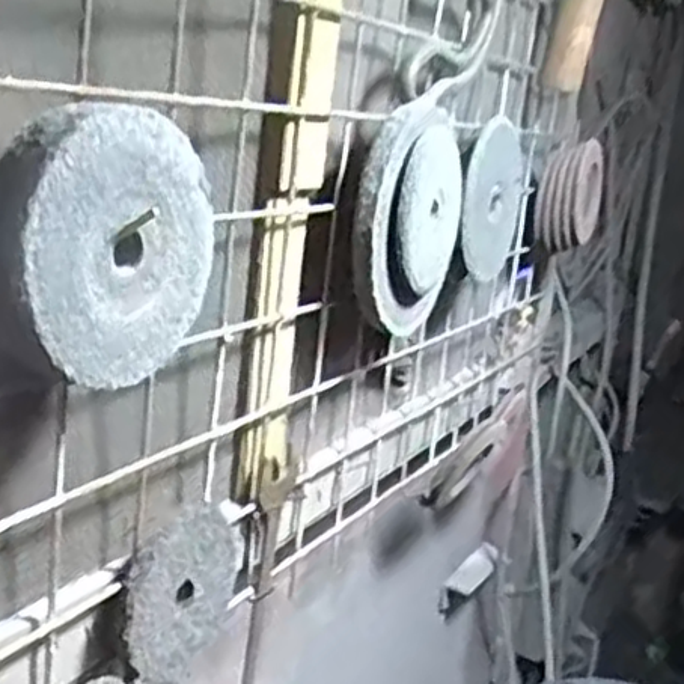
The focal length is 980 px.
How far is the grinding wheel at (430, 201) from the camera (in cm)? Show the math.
Edges: (421, 96), (391, 336)
Physical size ≈ 14.7 cm
Apparent size = √((421 − 391)² + (336 − 96)²) = 242 px
Depth = focal length × physical size ÷ apparent size = 980 × 14.7 ÷ 242 = 59.5 cm
